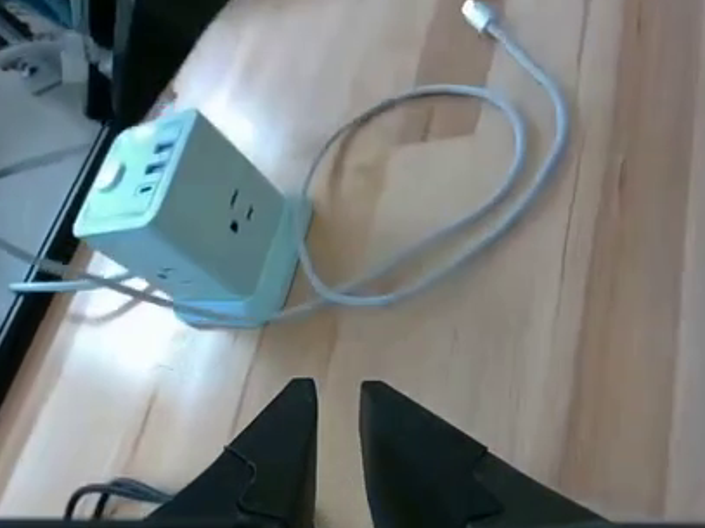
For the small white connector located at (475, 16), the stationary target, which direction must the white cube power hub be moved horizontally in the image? right
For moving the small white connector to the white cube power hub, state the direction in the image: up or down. down
